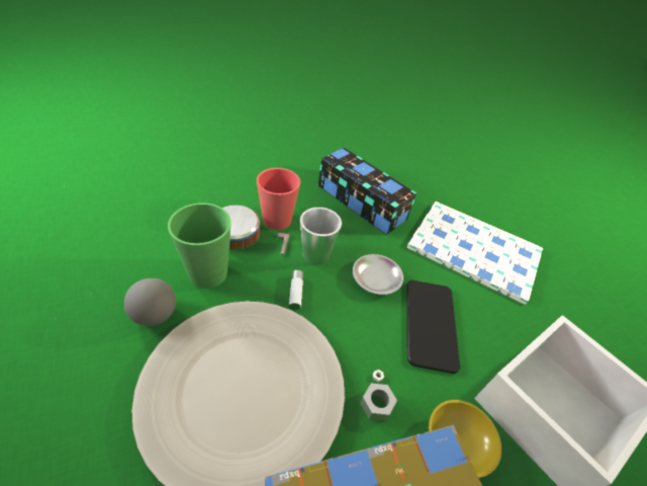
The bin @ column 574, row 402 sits 54.8 centimetres from the camera.
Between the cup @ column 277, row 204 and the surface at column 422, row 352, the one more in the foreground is the surface at column 422, row 352.
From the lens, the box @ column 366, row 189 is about 72.8 centimetres away.
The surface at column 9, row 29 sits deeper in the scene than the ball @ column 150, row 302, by 67.8 centimetres.
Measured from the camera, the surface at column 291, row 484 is 26.3 centimetres away.
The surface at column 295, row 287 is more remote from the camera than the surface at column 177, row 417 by 14.1 centimetres.
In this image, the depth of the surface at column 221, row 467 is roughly 44.0 centimetres.
